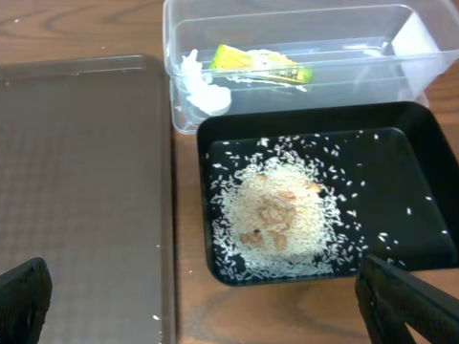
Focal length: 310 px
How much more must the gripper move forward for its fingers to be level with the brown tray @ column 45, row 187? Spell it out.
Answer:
Two hundred fifty-five millimetres
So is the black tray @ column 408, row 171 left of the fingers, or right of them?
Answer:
Right
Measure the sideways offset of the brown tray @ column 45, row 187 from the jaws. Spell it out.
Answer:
Left: one hundred eighty-three millimetres
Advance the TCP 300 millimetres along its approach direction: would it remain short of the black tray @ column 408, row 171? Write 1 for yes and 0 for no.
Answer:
0
